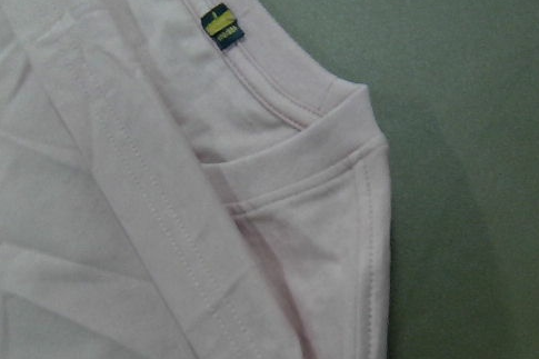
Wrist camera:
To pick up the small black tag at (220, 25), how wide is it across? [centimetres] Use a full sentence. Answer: For the small black tag at (220, 25), the width is 1.2cm.
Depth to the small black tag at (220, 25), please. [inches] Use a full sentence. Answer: The camera sees the small black tag at (220, 25) at a depth of 8.0in.
